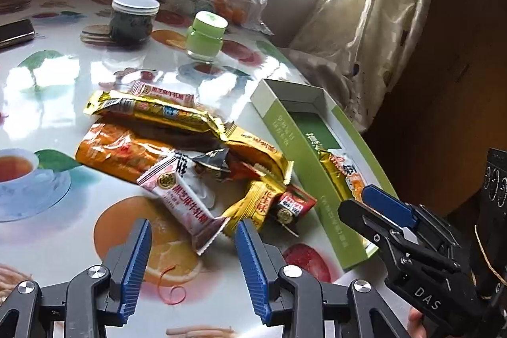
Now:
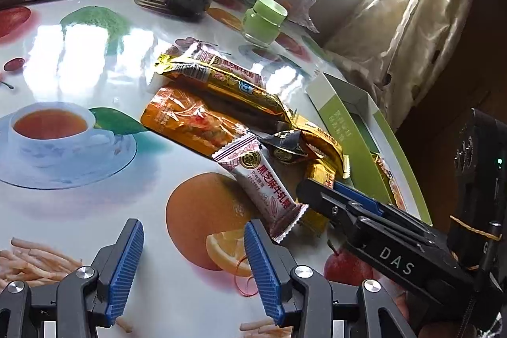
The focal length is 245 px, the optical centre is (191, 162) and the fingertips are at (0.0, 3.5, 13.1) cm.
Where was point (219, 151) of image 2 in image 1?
[141, 176]
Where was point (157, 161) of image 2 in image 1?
[88, 191]
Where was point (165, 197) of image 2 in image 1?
[93, 221]
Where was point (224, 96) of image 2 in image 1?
[152, 123]
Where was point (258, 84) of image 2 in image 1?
[188, 104]
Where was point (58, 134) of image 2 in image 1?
[11, 177]
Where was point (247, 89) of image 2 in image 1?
[171, 113]
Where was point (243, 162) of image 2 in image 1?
[161, 183]
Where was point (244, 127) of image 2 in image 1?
[170, 149]
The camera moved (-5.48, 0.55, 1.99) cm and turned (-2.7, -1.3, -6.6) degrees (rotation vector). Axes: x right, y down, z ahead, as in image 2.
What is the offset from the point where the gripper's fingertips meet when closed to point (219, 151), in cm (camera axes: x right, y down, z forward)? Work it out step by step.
Match in image 1: (141, 176)
Lens distortion: small
Without the rotation = (141, 176) rotated by (2.7, 1.3, 6.6) degrees = (146, 159)
Shift in x = 146 − 219 = -73 px
Pixels from centre = 146 − 191 = -45 px
Depth = (focal length × move right − pixels from centre × move ahead) / shift = (245 × (-5.48) − (-45) × 1.99) / (-73) = (-1342.6 − (-89.55)) / (-73) = -1253.05 / (-73) = 17.2 cm
Right of the camera = (x − centre x) × depth / focal length = (219 − 191) × 17.2 / 245 = 2.0 cm
Down from the camera = (y − centre y) × depth / focal length = (151 − 162) × 17.2 / 245 = -0.8 cm
Offset = (right, down, depth) − fingertips = (2.0, -0.8, 17.2) − (0.0, 3.5, 13.1) = (2.0, -4.3, 4.1) cm
If I closed now, would that point be between the fingertips? no
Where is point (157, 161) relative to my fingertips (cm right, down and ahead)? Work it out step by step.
Match in image 1: (88, 191)
Lens distortion: too large to triangulate
Estimated depth ≈ 15.7 cm
Right of the camera = (x − centre x) × depth / focal length = (157 − 191) × 15.7 / 245 = -2.2 cm
Down from the camera = (y − centre y) × depth / focal length = (161 − 162) × 15.7 / 245 = -0.1 cm
Offset = (right, down, depth) − fingertips = (-2.2, -0.1, 15.7) − (0.0, 3.5, 13.1) = (-2.2, -3.6, 2.6) cm
If I closed now, would that point be between the fingertips? no
